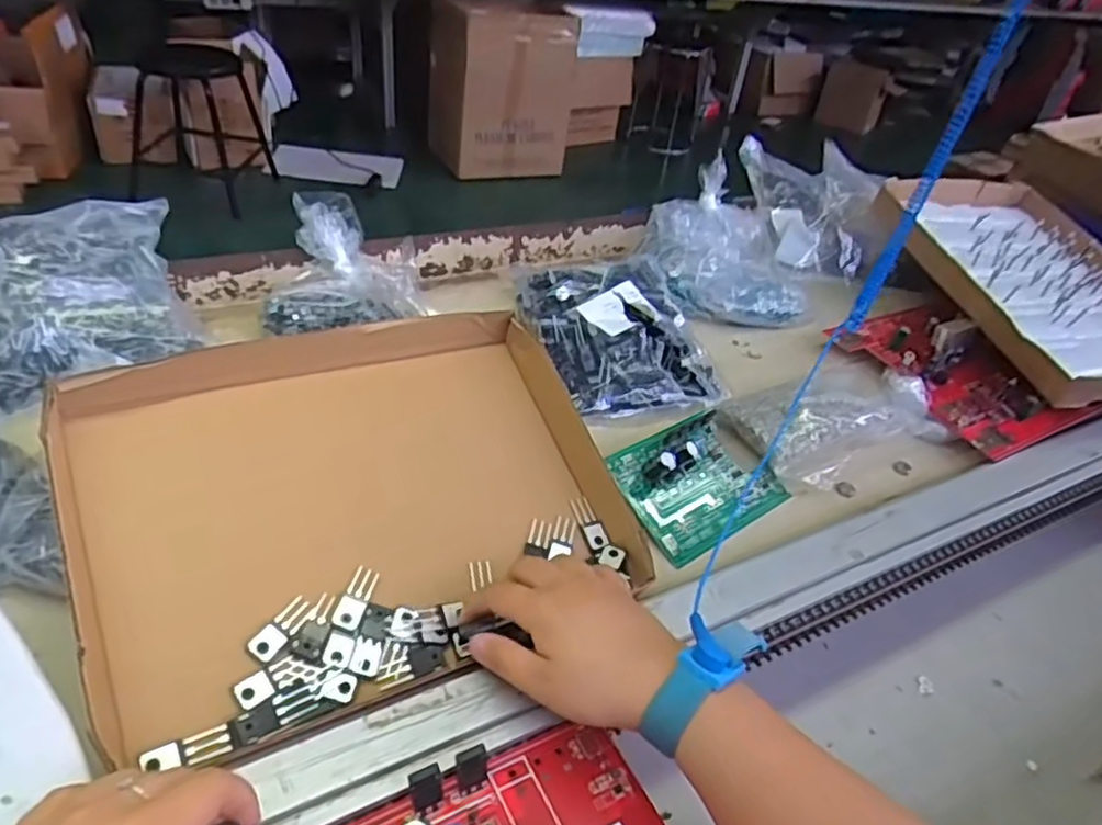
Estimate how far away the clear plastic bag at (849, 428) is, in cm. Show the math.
Opposite edges: (747, 444), (924, 388)
Physical size: about 15.9 cm
Size in the image = sqrt((924 - 747)^2 + (444 - 388)^2) = 186 px
Focal length: about 750 px
Distance = focal length * physical size / size in the image = 750 * 15.9 / 186 = 64.1 cm
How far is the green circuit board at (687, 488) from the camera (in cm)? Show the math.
Opposite edges: (658, 548), (773, 472)
Physical size: about 10.4 cm
Size in the image = sqrt((773 - 658)^2 + (548 - 472)^2) = 138 px
Distance = focal length * physical size / size in the image = 750 * 10.4 / 138 = 56.5 cm
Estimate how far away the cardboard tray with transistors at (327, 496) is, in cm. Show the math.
Opposite edges: (69, 592), (589, 430)
Physical size: about 34.4 cm
Size in the image = sqrt((589 - 69)^2 + (592 - 430)^2) = 545 px
Distance = focal length * physical size / size in the image = 750 * 34.4 / 545 = 47.3 cm
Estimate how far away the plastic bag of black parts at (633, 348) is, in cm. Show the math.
Opposite edges: (518, 274), (725, 395)
Physical size: about 22.0 cm
Size in the image = sqrt((725 - 518)^2 + (395 - 274)^2) = 240 px
Distance = focal length * physical size / size in the image = 750 * 22.0 / 240 = 68.8 cm
